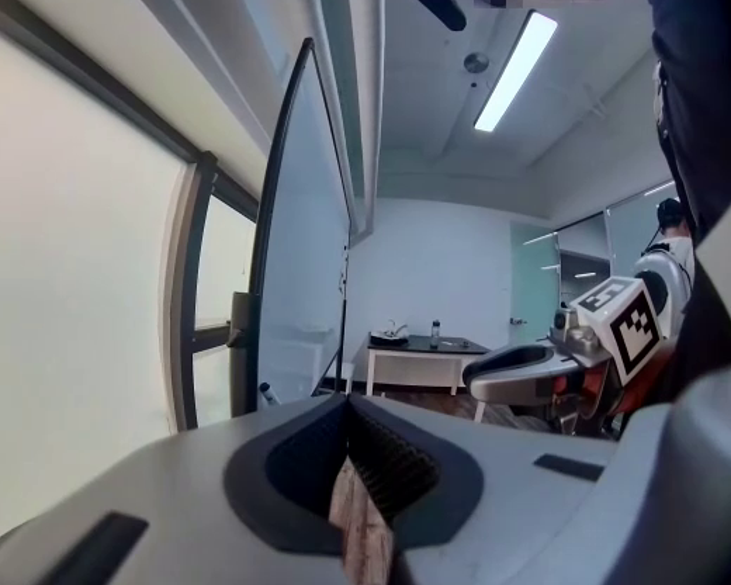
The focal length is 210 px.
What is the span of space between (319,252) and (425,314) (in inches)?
82.46

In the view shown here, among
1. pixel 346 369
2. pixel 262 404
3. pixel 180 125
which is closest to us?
pixel 262 404

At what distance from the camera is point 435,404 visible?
221.7 centimetres

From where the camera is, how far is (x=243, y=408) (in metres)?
0.229

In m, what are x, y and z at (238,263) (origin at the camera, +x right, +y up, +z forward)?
(-0.790, 0.183, 1.177)

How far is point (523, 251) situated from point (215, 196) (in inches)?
131.40

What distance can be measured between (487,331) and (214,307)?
282.1 cm

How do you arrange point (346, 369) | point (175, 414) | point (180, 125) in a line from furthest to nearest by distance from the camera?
point (346, 369)
point (175, 414)
point (180, 125)

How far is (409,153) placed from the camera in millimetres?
2572

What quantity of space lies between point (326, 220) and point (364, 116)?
2.071 feet

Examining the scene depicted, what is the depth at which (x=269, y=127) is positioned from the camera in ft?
2.574

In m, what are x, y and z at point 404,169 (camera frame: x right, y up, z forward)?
(0.533, 1.606, 2.564)

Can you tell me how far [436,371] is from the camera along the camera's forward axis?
251.6 centimetres

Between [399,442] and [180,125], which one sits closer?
[399,442]

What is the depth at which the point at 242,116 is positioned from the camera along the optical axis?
59.6 cm

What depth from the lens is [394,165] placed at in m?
2.564

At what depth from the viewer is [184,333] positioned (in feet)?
2.311

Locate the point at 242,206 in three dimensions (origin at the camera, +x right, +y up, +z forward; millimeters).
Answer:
(-741, 536, 1114)

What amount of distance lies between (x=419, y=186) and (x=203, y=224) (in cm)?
251.6

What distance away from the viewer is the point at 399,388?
250.8 centimetres

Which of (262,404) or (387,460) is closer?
(387,460)

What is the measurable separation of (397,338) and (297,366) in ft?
5.936

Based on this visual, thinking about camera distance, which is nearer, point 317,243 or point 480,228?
point 317,243
